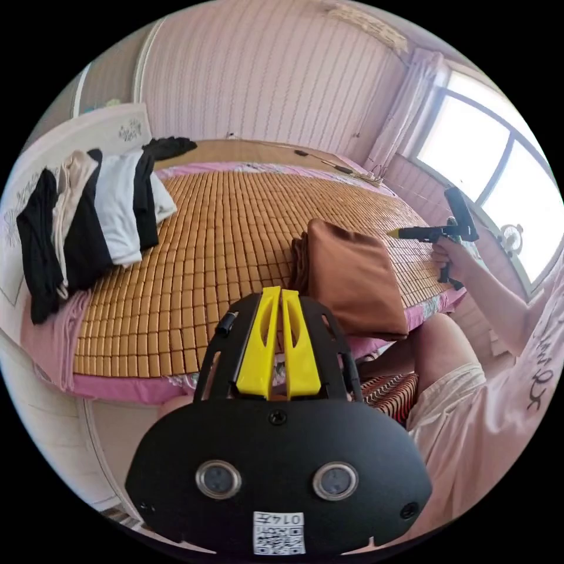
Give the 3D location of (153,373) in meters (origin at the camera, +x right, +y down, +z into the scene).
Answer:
(-0.218, 0.145, 0.203)

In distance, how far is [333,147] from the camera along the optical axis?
1.50 m

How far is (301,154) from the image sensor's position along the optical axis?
1.09 metres

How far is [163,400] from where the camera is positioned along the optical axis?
0.649 ft

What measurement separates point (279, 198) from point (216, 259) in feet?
1.23

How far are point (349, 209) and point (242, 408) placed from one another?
2.581 ft

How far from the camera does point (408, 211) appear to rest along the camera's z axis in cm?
94.2

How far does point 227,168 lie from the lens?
0.68 m

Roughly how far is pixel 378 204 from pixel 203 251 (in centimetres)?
95.9

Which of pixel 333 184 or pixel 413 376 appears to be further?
pixel 333 184

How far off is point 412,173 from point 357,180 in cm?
102.7

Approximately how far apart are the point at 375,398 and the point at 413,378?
0.11 meters

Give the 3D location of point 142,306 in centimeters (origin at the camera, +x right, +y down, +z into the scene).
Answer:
(-28.1, 3.9, 25.6)

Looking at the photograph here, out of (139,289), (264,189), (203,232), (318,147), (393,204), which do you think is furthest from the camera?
(318,147)

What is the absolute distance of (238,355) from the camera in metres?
0.07

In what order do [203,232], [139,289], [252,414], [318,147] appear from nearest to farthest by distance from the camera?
1. [252,414]
2. [139,289]
3. [203,232]
4. [318,147]

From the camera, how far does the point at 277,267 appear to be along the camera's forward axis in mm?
377

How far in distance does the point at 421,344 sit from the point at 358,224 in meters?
0.49

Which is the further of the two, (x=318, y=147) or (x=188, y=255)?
(x=318, y=147)

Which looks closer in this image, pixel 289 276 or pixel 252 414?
pixel 252 414

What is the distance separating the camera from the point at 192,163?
69.9 centimetres

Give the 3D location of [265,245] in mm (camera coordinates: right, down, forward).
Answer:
(-46, -105, 407)

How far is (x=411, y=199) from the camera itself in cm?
134.4
